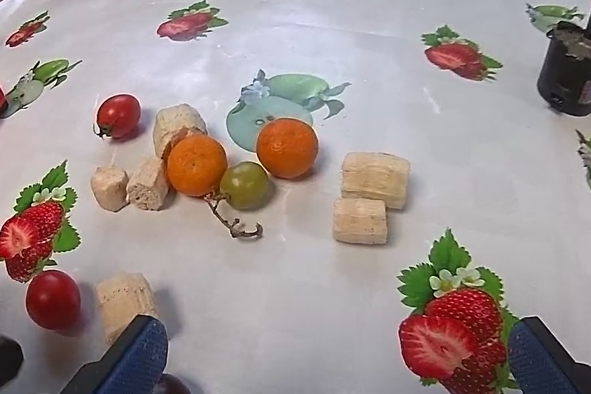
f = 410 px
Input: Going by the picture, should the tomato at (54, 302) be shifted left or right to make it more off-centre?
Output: left
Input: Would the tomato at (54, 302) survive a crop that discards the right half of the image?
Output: yes
